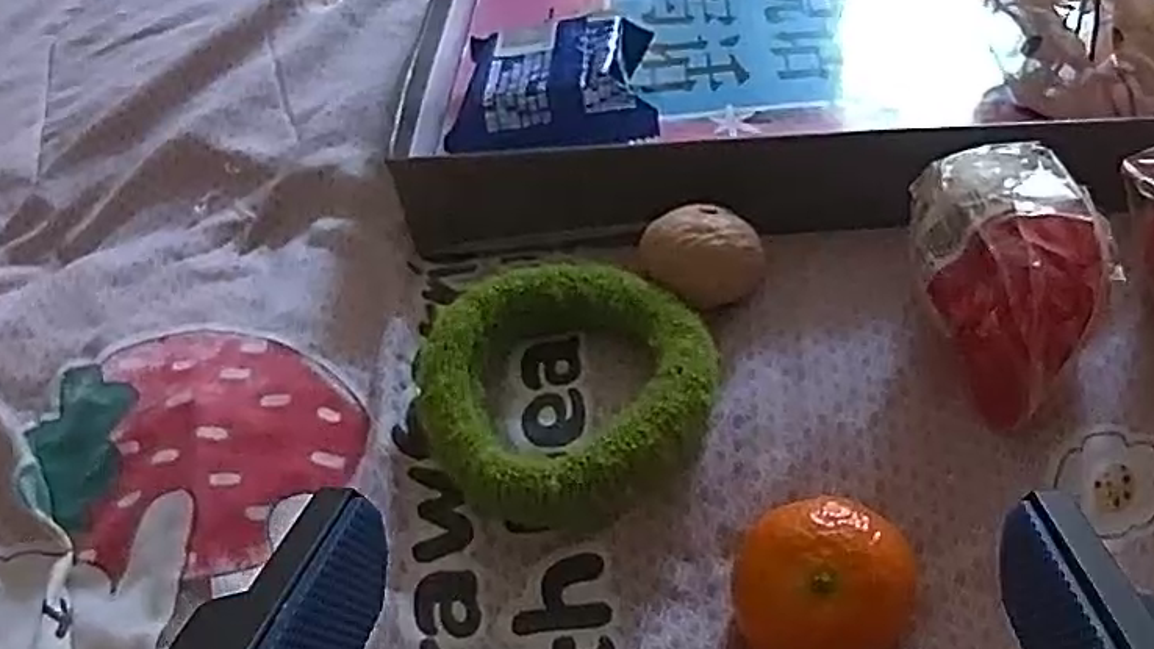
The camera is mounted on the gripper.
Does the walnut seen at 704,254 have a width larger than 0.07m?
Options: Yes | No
No
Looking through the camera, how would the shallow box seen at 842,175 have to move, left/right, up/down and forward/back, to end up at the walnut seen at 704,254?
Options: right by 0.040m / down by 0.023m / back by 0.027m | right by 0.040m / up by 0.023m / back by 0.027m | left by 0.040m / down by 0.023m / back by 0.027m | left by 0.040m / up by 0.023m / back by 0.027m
left by 0.040m / down by 0.023m / back by 0.027m
